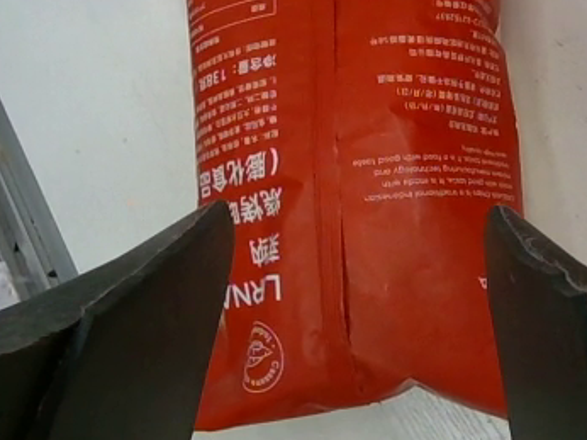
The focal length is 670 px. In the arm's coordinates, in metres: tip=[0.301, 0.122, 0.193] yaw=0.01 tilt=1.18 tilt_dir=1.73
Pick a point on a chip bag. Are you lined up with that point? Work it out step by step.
Chip bag: at (357, 129)
Where the gripper would land if it went straight down: (461, 263)
Error right in the image ≈ -0.035 m
Error up in the image ≈ 0.050 m
Image right, in the arm's axes = (cos(yaw), sin(yaw)) = (cos(0.01), sin(0.01)) = (1.000, 0.010)
Image up, in the arm's axes = (-sin(yaw), cos(yaw)) = (-0.010, 1.000)
Move = error right * image right + error up * image up = -0.035 * (1.000, 0.010) + 0.050 * (-0.010, 1.000) = (-0.036, 0.050) m
Goal = tip + move = (0.301, 0.122) + (-0.036, 0.050) = (0.265, 0.172) m
Distance to move = sqrt((-0.036)^2 + 0.050^2) = 0.062 m
Lined up (within 0.02 m)? 0.062 >= 0.02, so no
